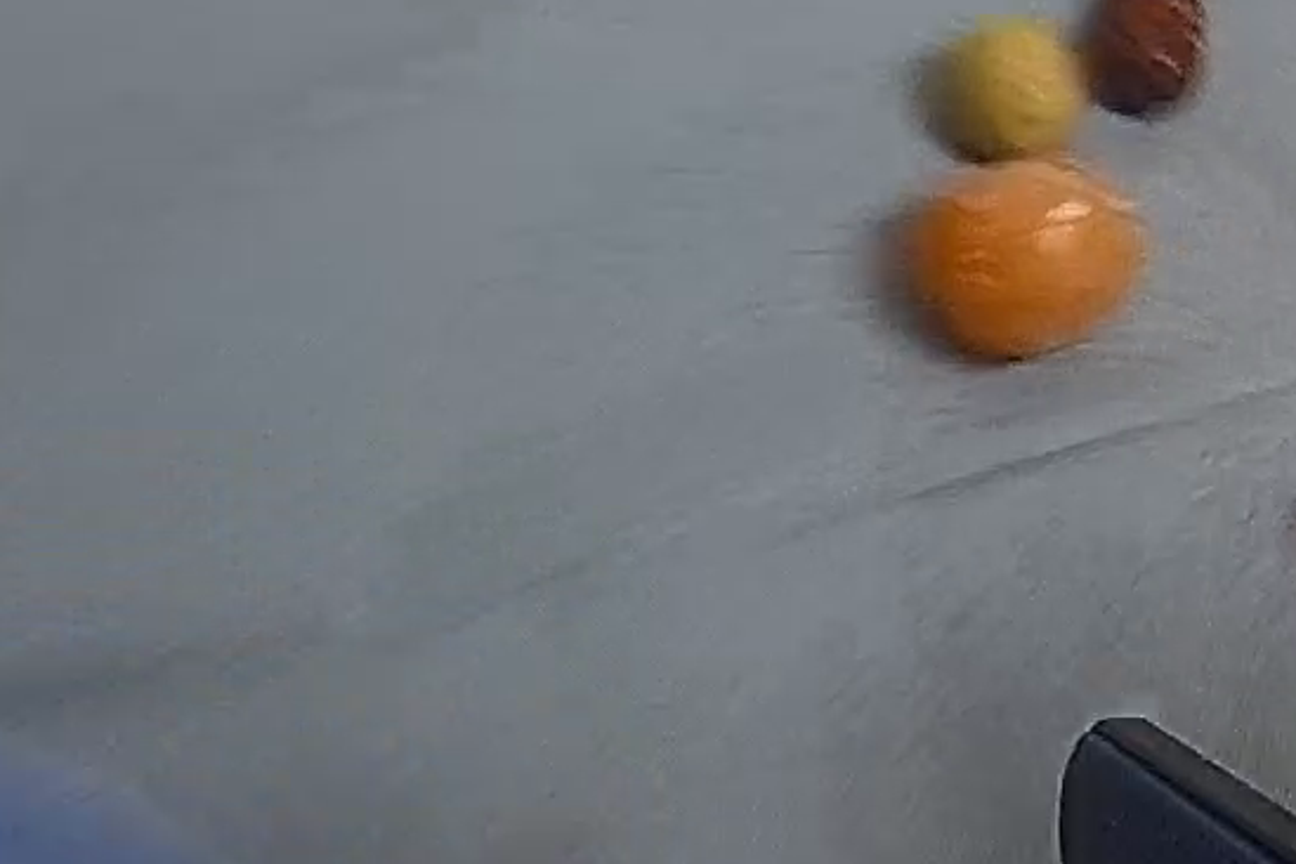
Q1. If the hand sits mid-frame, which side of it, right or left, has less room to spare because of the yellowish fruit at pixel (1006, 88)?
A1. right

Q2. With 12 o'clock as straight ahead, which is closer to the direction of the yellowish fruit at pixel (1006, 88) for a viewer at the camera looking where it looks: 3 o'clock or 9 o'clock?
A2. 3 o'clock

